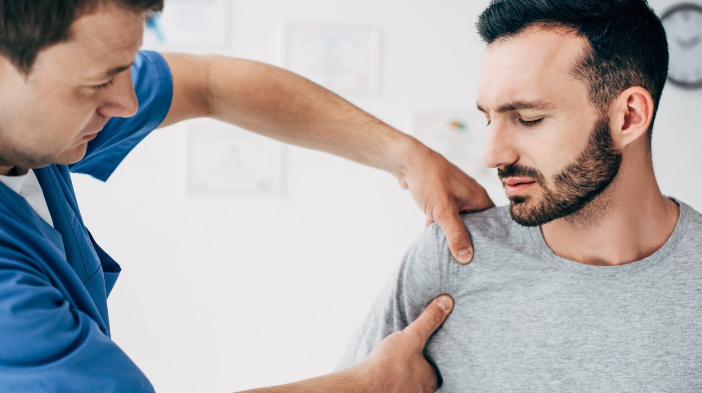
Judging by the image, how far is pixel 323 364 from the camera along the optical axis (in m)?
2.85

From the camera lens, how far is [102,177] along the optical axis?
1.23 metres

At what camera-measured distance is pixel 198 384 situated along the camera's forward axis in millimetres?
2777

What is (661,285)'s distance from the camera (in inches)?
44.4

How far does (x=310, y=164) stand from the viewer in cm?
279

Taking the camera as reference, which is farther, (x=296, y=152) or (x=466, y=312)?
(x=296, y=152)

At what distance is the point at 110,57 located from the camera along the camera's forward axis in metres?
0.72

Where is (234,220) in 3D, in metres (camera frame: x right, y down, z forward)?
(-0.55, 0.12, 2.77)

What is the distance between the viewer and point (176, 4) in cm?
272

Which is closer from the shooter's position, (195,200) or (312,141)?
(312,141)

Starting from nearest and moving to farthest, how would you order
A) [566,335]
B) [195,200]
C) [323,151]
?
1. [566,335]
2. [323,151]
3. [195,200]

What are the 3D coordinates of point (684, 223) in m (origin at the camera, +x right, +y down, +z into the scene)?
(0.67, 0.05, 1.18)

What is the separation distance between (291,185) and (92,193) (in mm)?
916

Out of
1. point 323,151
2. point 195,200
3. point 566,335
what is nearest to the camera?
point 566,335

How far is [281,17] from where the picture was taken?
2.73 metres

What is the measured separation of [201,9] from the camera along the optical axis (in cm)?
271

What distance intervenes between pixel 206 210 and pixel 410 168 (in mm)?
1672

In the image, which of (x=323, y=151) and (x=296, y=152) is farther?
(x=296, y=152)

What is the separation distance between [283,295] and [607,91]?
2.01m

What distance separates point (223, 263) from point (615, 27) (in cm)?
211

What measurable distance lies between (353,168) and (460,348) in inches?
65.3

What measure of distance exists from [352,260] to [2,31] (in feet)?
7.39

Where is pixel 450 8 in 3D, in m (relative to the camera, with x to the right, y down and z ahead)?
(0.48, -0.90, 2.79)
